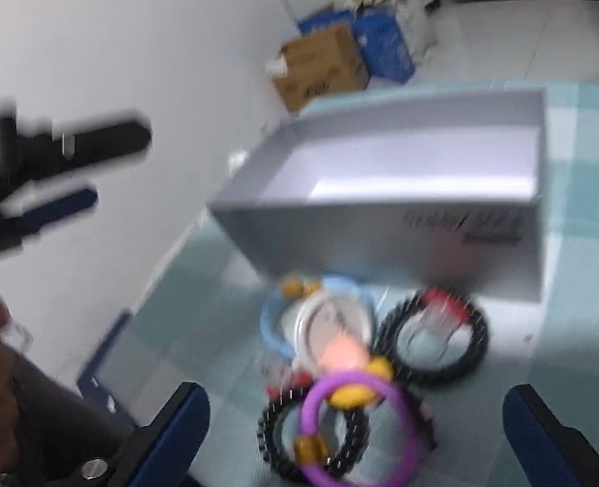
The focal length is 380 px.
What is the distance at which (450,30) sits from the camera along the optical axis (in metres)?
1.664

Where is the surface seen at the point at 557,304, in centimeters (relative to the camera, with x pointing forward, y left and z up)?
(13.8, -11.3, -2.5)

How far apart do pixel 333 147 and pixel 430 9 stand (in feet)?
7.941

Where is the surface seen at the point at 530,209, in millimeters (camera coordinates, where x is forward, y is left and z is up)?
(121, -84, 14)

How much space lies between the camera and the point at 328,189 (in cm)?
28.5

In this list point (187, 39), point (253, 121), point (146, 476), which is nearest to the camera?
point (146, 476)

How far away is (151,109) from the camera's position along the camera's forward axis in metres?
0.964

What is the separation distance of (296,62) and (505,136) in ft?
3.395

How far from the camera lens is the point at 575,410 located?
0.341 ft

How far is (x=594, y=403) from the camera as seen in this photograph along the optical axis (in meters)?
0.101

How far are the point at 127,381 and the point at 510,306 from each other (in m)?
0.249

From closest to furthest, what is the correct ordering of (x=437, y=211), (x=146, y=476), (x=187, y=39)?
(x=146, y=476)
(x=437, y=211)
(x=187, y=39)

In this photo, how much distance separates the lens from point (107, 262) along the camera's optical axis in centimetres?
93.4

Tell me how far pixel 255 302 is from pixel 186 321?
0.192ft

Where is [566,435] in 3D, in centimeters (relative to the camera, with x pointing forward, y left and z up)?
(6.4, -6.1, -4.4)

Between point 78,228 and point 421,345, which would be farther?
point 78,228

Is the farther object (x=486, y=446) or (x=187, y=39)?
(x=187, y=39)

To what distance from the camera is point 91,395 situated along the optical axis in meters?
0.761

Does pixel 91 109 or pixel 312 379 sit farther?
pixel 91 109

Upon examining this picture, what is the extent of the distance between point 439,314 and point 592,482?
4.74 inches

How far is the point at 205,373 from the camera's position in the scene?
0.696 ft

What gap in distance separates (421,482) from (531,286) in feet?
0.317

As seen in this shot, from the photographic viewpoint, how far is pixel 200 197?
112.5 cm
